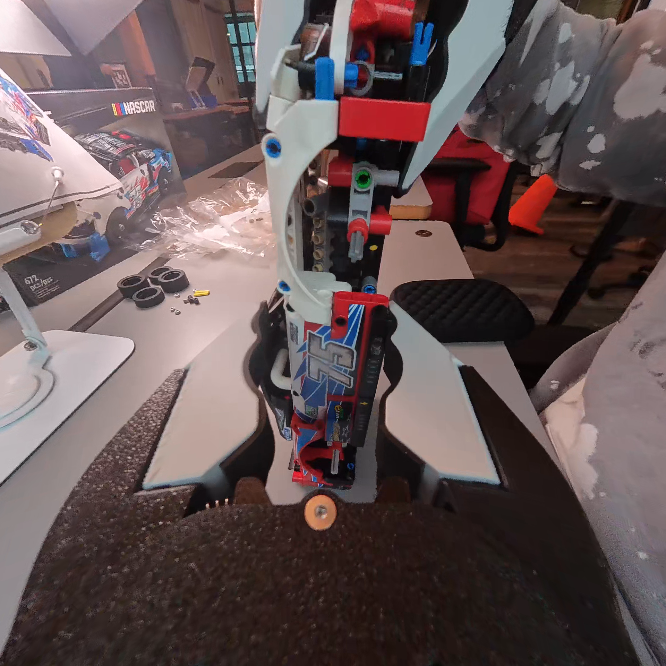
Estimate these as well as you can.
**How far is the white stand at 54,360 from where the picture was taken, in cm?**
approx. 35.6 centimeters

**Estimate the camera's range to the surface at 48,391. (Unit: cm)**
approx. 31.5 centimeters

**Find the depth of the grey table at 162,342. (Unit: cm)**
approx. 38.0 centimeters

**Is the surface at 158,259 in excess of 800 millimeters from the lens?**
no

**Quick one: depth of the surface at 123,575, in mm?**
approx. 44 millimeters

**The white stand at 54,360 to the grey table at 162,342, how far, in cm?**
approx. 12.7 centimeters

